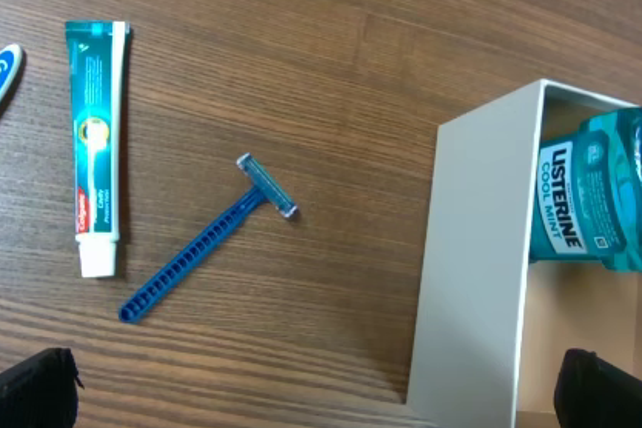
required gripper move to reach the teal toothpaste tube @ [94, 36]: Left: 125 mm, then up: 31 mm, then forward: 217 mm.
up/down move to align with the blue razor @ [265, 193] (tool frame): Down: 54 mm.
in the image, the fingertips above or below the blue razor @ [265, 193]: Below.
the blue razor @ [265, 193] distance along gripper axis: 190 mm.
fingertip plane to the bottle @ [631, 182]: 128 mm.
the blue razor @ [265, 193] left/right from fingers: Left: 31 mm.
